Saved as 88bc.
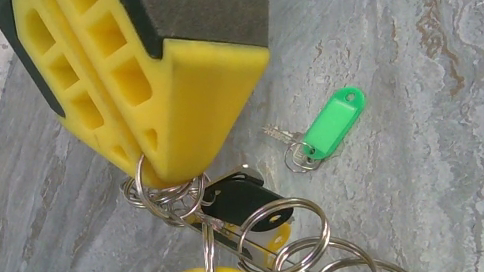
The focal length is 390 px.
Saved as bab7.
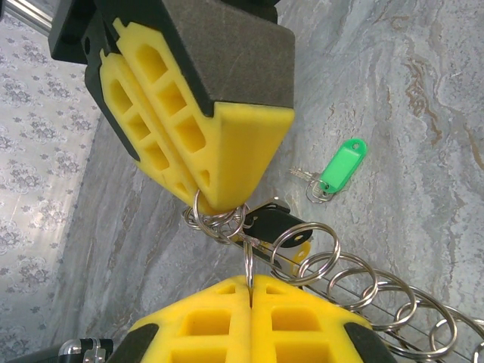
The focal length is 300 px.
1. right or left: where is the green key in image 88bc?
Right.
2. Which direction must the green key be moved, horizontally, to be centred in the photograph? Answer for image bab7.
Left.
